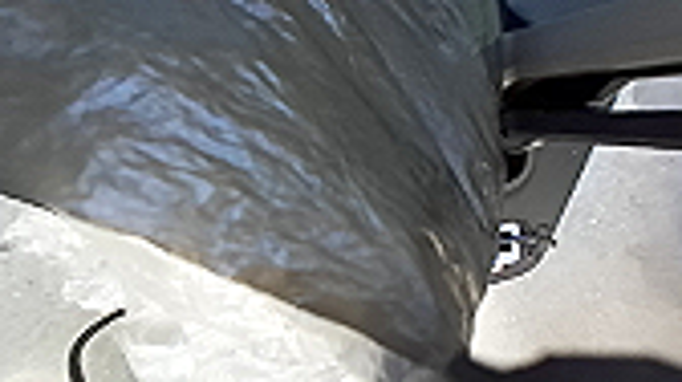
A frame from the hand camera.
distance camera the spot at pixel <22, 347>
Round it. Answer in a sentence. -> The spot at pixel <22, 347> lies at roughly 64cm from the camera.
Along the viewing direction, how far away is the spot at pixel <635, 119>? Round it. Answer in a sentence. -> The distance between the camera and the spot at pixel <635, 119> comes out to 19cm.
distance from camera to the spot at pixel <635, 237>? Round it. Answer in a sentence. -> The spot at pixel <635, 237> appears at a camera distance of 115cm.
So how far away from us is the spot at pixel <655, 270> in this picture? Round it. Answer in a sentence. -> The spot at pixel <655, 270> has a depth from the camera of 120cm.
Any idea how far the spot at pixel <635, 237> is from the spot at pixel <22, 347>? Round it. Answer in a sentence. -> Measured in 3D, the distance from the spot at pixel <635, 237> to the spot at pixel <22, 347> is 157cm.
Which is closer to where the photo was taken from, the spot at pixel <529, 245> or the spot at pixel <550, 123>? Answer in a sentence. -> From the camera's viewpoint, the closer of the spot at pixel <529, 245> and the spot at pixel <550, 123> is the spot at pixel <550, 123>.
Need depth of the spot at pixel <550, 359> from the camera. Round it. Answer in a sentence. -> The camera depth at the spot at pixel <550, 359> is 10cm.
